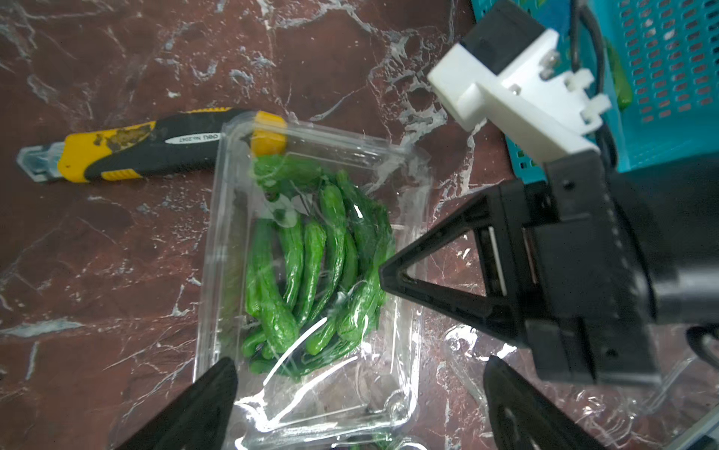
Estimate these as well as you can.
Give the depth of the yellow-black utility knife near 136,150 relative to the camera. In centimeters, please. 15.7 centimeters
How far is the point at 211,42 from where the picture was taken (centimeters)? 18.6 centimeters
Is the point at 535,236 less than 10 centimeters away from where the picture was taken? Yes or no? Yes
